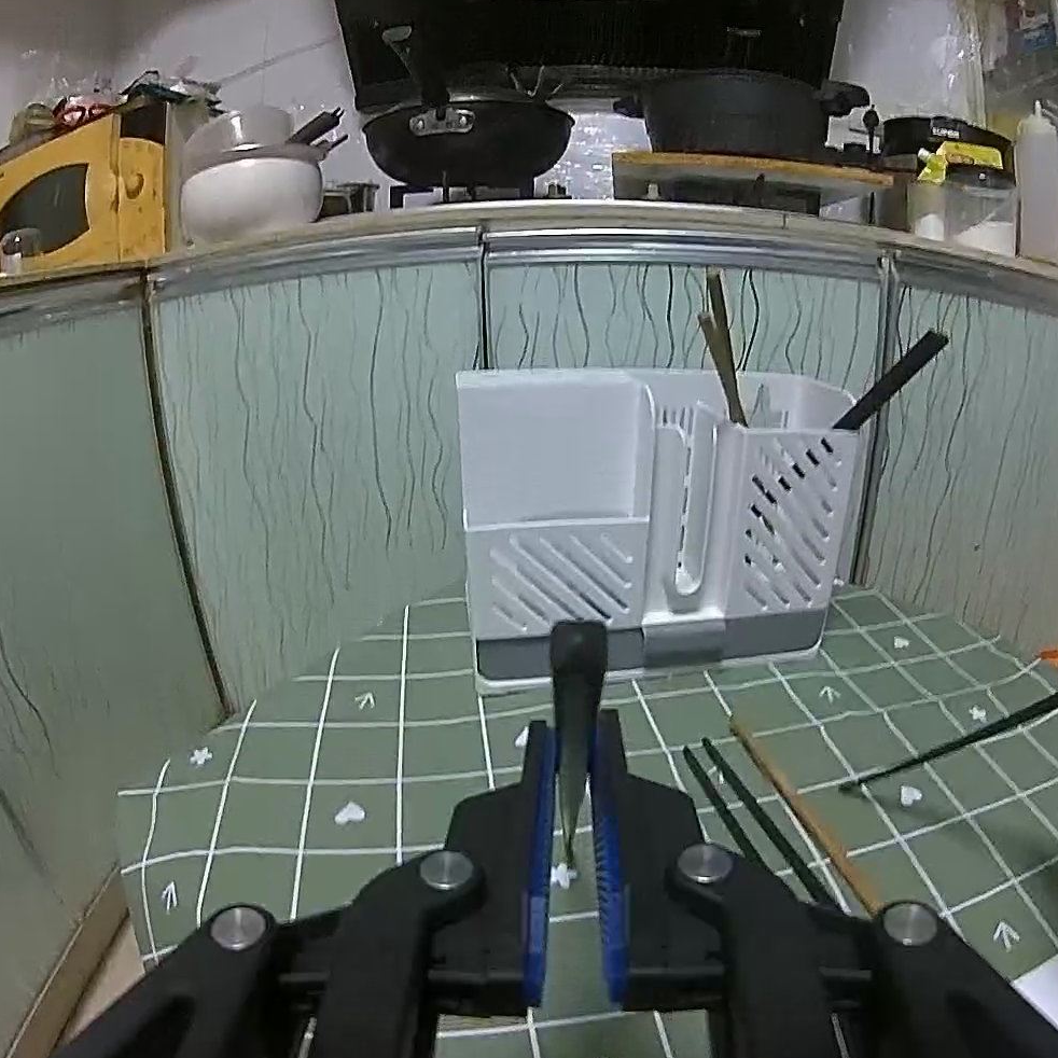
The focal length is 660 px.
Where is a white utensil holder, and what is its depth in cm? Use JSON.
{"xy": [617, 502], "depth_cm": 37.9}
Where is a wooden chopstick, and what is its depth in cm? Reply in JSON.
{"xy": [821, 833], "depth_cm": 29.2}
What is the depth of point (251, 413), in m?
0.737
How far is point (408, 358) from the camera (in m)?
0.703
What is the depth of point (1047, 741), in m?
0.342
